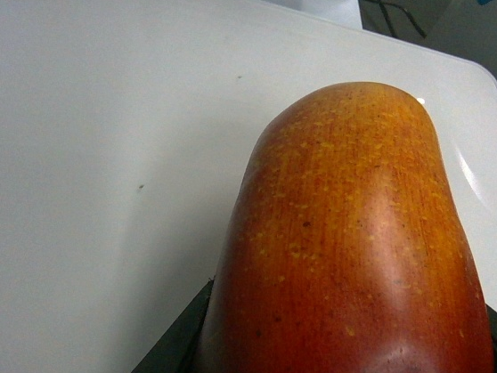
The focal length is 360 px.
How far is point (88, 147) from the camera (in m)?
0.132
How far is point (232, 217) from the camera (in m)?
0.074
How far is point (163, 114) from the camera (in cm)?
14.9
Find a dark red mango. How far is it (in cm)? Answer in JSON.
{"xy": [357, 261], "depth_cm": 5.9}
